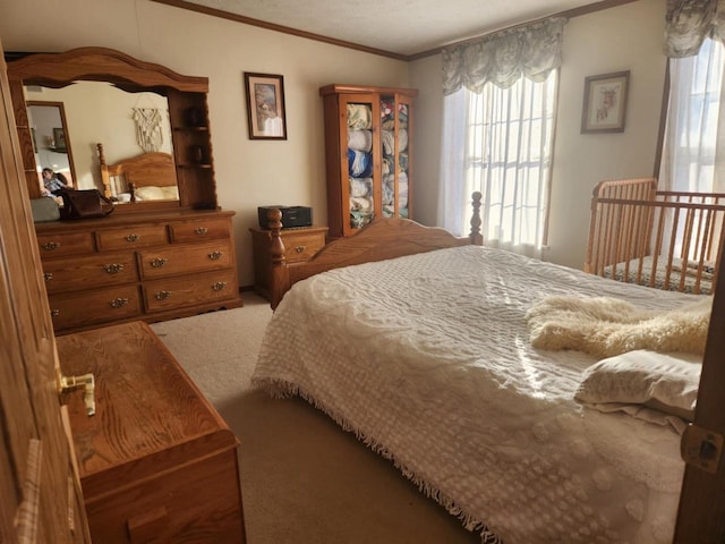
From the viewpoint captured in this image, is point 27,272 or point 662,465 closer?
point 27,272

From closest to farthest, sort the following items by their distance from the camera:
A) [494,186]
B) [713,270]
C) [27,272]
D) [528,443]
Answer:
[27,272] → [528,443] → [713,270] → [494,186]

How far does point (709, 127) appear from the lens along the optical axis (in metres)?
2.99

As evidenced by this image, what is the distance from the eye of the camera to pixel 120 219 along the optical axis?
3389mm

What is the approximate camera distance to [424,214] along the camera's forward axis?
5.21 metres

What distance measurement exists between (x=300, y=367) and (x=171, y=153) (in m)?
2.54

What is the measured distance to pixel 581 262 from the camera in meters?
3.79

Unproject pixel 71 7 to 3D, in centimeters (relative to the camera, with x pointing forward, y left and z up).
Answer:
(332, 209, 190)

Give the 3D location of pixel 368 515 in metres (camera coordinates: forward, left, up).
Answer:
(1.65, -0.02, -0.87)

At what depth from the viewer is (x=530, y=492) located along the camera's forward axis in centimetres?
125

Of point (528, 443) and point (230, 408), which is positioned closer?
point (528, 443)

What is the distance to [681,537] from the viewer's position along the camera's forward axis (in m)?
0.55

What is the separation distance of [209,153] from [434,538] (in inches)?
133

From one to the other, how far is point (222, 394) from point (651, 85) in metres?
3.46

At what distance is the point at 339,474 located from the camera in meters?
1.86

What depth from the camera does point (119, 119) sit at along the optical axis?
11.7 ft

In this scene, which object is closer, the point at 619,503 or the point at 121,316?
the point at 619,503

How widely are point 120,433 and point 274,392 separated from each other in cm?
135

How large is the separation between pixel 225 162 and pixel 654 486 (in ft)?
12.7

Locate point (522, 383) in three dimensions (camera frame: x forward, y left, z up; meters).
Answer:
(1.35, -0.47, -0.32)

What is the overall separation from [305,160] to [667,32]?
9.86ft

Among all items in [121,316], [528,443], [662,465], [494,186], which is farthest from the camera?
[494,186]

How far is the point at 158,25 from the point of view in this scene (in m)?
3.63
